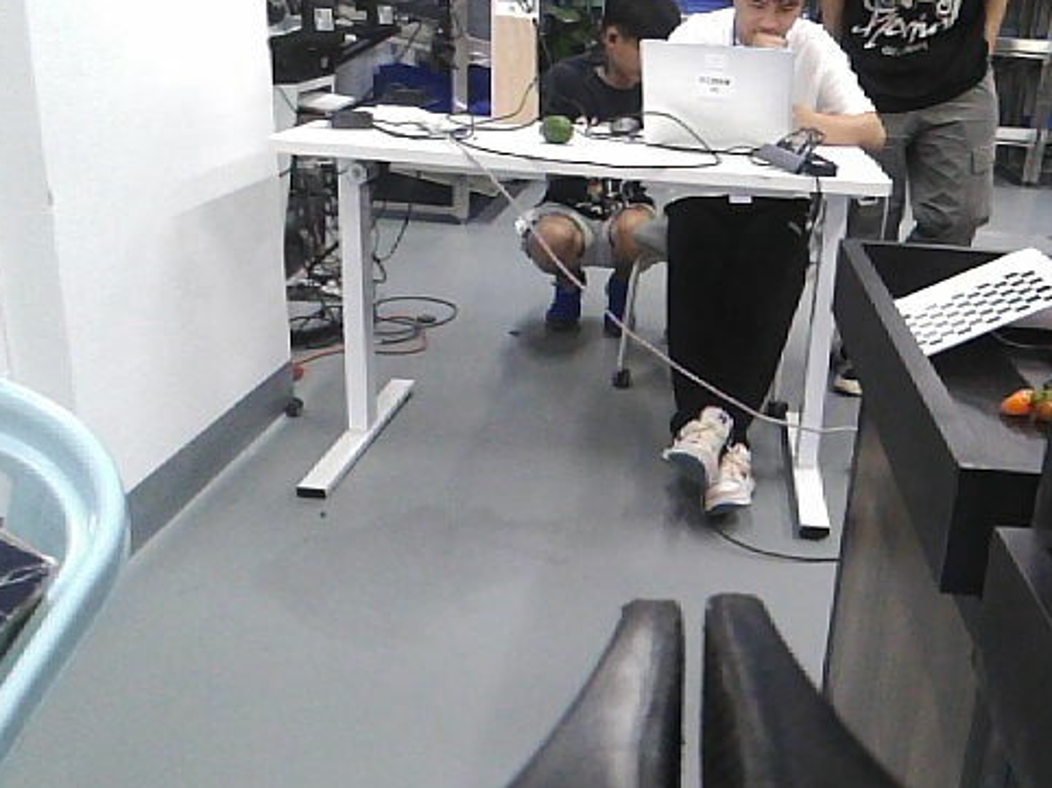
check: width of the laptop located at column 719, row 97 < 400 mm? Yep
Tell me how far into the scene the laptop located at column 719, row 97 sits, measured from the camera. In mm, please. 2220 mm.
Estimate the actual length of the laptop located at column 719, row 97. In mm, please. It measures roughly 305 mm.
